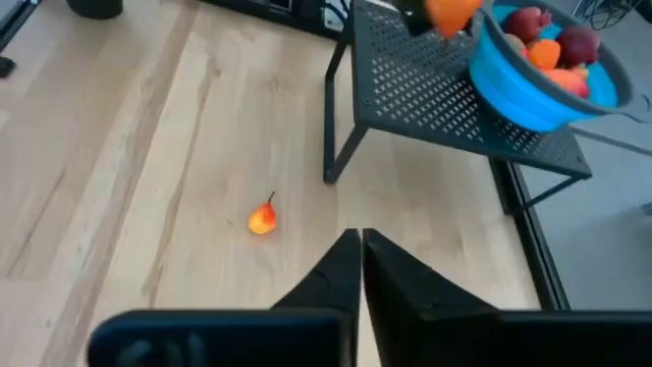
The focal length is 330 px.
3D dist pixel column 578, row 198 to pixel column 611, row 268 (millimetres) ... 461
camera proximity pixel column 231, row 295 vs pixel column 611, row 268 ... pixel column 231, row 295
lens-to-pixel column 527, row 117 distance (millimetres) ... 375
